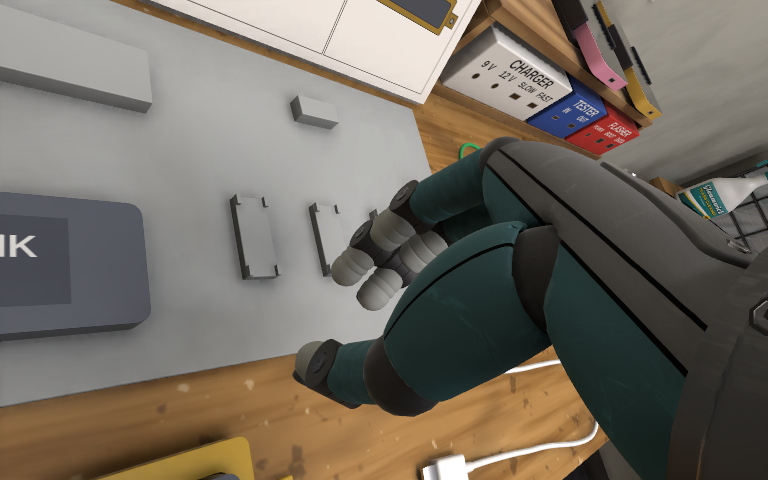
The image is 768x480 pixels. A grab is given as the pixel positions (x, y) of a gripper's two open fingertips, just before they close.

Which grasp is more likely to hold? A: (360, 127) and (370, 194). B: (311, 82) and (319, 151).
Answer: B

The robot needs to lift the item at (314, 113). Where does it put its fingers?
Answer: [[306, 89], [318, 141]]

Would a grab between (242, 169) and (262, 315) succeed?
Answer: Yes

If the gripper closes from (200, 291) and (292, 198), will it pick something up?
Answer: No

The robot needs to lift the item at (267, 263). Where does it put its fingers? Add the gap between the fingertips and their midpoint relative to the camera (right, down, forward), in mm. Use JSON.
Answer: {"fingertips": [[211, 238], [287, 239]], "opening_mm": 40, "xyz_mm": [-62, 0, 216]}

